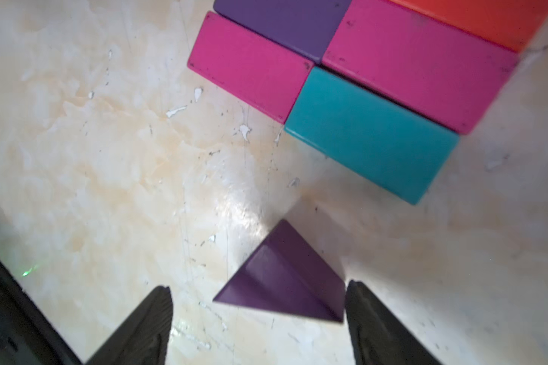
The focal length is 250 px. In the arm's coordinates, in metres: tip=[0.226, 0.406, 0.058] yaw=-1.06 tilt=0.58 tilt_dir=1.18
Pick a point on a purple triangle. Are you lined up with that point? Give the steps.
Purple triangle: at (284, 280)
Where the gripper would land: (269, 283)
Offset right in the picture ≈ 0.007 m
Offset up in the picture ≈ 0.002 m
Picture right, in the arm's axes = (cos(yaw), sin(yaw)) = (cos(-1.06), sin(-1.06)) = (0.489, -0.872)
Picture up, in the arm's axes = (-sin(yaw), cos(yaw)) = (0.872, 0.489)
Move = offset right · picture right + offset up · picture up = 0.007 · (0.489, -0.872) + 0.002 · (0.872, 0.489) = (0.005, -0.005) m
Goal = tip + move = (0.226, 0.406) + (0.005, -0.005) = (0.231, 0.401) m
Length of the move = √(0.005² + (-0.005)²) = 0.007 m
Lined up (within 0.02 m)? 0.007 < 0.02, so yes
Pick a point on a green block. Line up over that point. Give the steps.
Green block: at (388, 144)
Where the gripper would land: (269, 283)
Offset right in the picture ≈ 0.045 m
Offset up in the picture ≈ 0.054 m
Picture right, in the arm's axes = (cos(yaw), sin(yaw)) = (cos(-1.06), sin(-1.06)) = (0.489, -0.872)
Picture up, in the arm's axes = (-sin(yaw), cos(yaw)) = (0.872, 0.489)
Move = offset right · picture right + offset up · picture up = 0.045 · (0.489, -0.872) + 0.054 · (0.872, 0.489) = (0.069, -0.013) m
Goal = tip + move = (0.226, 0.406) + (0.069, -0.013) = (0.295, 0.393) m
Length of the move = √(0.069² + (-0.013)²) = 0.070 m
Lined up to begin with (within 0.02 m)? 0.070 ≥ 0.02, so no
